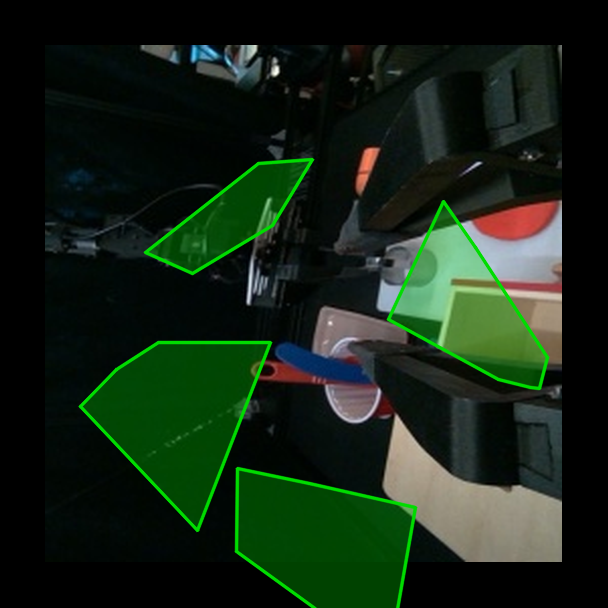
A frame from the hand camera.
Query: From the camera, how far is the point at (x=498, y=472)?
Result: The depth is 61 mm.
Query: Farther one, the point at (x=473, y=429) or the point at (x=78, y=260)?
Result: The point at (x=78, y=260) is further.
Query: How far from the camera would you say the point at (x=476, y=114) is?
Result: It's about 62 mm away.
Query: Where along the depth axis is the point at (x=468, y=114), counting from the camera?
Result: Close to 61 mm.
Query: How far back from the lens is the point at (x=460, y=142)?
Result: The camera is 62 mm from the point at (x=460, y=142).
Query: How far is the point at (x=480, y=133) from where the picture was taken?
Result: 62 mm from the camera.
